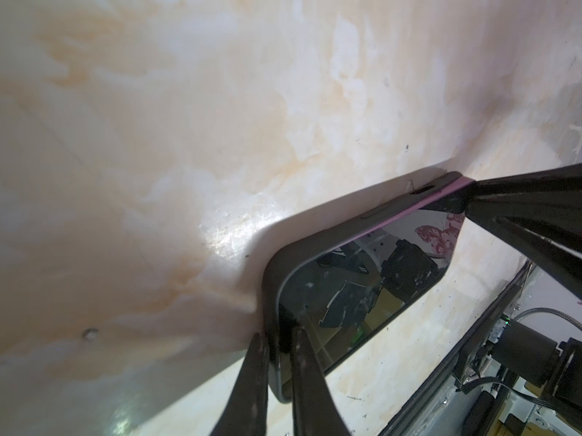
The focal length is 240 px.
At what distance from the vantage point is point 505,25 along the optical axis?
0.469ft

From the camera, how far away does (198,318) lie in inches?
3.16

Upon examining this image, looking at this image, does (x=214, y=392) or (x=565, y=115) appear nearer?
(x=214, y=392)

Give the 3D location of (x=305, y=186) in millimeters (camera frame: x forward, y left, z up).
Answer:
(90, -5, 11)

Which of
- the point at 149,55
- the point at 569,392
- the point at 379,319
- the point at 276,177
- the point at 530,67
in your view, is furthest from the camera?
the point at 569,392

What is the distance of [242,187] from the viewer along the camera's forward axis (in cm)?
7.4

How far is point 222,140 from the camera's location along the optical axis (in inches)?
2.60

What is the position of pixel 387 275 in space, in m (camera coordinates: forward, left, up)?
(0.128, -0.048, -0.027)

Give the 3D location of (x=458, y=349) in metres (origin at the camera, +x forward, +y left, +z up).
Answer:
(0.327, -0.209, -0.155)

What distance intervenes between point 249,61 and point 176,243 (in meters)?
0.05

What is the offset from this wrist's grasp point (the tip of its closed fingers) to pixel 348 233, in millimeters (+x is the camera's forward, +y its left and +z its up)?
(3, -29, 41)

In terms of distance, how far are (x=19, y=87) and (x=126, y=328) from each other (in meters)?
0.06

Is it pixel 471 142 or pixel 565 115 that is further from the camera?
pixel 565 115

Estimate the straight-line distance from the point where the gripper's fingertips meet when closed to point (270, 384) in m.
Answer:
0.02

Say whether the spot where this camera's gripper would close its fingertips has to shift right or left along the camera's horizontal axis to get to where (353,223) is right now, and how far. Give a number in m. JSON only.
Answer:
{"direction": "right", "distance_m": 0.032}

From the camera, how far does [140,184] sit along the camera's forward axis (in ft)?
0.19

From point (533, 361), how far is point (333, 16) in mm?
463

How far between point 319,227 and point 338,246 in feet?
0.04

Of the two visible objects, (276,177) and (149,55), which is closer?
(149,55)

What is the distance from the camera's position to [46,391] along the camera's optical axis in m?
0.06

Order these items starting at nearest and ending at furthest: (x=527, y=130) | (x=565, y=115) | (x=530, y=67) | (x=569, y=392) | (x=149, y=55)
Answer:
(x=149, y=55) → (x=530, y=67) → (x=527, y=130) → (x=565, y=115) → (x=569, y=392)

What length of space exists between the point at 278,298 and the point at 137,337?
43 mm

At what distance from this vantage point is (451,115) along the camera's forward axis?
13.8 cm

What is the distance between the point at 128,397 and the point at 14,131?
0.07m

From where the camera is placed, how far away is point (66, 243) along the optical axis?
0.172 feet

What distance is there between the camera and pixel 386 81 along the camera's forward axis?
0.321 ft

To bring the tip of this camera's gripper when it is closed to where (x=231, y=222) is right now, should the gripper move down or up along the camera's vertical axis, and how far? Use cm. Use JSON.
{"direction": "up", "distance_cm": 4.6}
